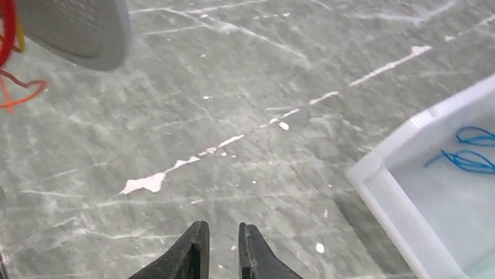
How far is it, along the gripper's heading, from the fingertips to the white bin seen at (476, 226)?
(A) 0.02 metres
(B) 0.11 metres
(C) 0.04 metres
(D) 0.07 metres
(B)
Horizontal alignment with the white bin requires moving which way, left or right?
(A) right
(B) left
(A)
